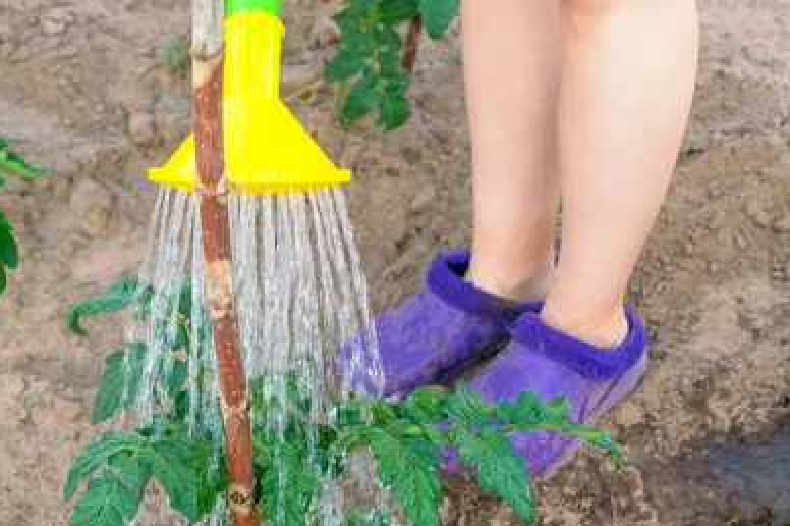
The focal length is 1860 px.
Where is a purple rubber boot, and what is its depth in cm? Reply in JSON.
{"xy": [430, 333], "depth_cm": 198.6}
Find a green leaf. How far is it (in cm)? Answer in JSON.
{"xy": [106, 514], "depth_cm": 142.1}
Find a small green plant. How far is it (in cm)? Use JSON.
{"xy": [290, 488], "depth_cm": 147.5}
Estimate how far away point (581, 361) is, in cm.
188.6
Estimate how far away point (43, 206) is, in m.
2.407
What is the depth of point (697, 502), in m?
1.950
